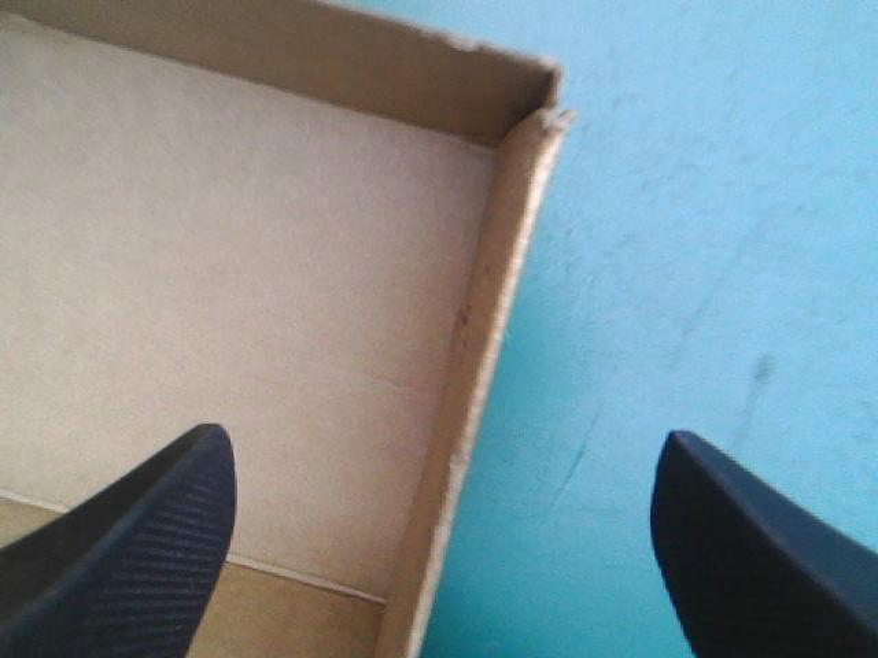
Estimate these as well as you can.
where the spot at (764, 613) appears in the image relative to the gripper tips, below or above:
Below.
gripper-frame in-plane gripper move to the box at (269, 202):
Left by 6.4 cm, up by 1.7 cm.
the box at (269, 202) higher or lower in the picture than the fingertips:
Higher.
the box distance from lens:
25.2 cm.
